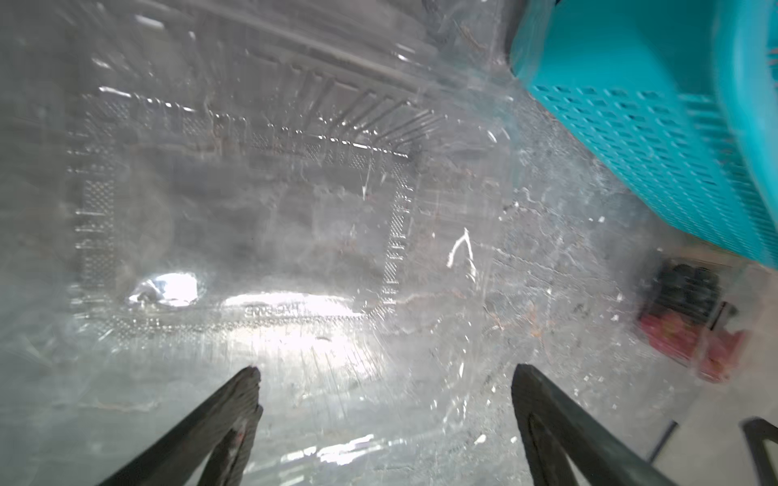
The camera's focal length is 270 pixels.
fingertip-to-teal basket @ (631,126) lateral offset (m; positive means left) = -0.125
end effector to the teal basket @ (631,126) axial (m) = 0.085
wrist frame vert delta from the gripper axis to the teal basket @ (631,126) (m; count down as positive) = -0.071
